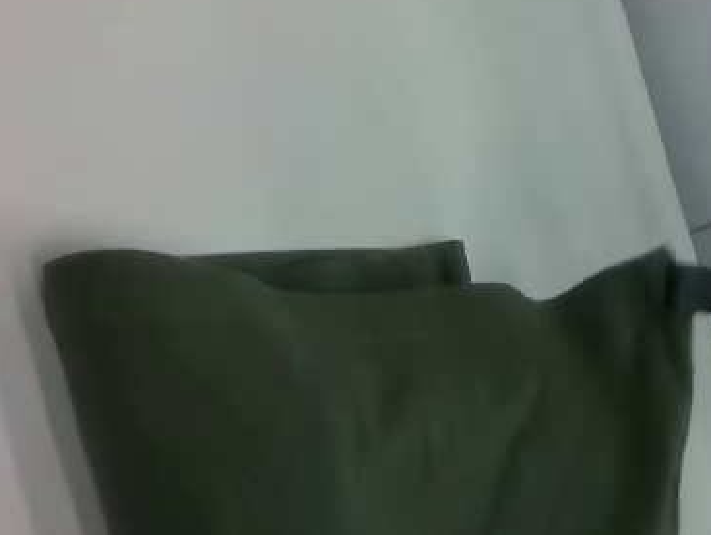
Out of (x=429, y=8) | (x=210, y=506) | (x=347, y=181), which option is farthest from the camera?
(x=429, y=8)

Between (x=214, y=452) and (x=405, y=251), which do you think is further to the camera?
(x=405, y=251)

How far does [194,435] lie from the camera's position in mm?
294

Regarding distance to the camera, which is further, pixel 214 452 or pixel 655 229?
pixel 655 229

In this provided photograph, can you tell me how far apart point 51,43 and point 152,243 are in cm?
5.9

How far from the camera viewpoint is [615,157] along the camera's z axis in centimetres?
75.2

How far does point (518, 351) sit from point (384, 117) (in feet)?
0.36

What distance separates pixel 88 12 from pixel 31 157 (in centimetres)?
6.0

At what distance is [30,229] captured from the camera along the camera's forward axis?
306mm

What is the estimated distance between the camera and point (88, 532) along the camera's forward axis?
0.29 metres

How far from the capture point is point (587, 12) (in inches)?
31.30

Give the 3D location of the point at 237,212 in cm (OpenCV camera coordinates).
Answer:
(-3.7, -1.7, 38.2)

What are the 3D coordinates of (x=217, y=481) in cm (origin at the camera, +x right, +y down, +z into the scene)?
(-3.4, 5.3, 29.3)

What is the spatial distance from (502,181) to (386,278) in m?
0.16

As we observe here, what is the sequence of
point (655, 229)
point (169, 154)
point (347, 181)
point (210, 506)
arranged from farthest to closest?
point (655, 229)
point (347, 181)
point (169, 154)
point (210, 506)

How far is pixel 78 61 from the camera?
343 millimetres

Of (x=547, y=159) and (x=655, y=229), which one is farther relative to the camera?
(x=655, y=229)

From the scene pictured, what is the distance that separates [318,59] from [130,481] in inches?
8.62

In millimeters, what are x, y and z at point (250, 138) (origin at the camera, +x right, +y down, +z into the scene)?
(-35, -43, 402)

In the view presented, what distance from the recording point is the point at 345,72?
18.73 inches

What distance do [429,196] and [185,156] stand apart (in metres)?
0.16

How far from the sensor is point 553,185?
64.0 cm

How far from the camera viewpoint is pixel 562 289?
0.60 m
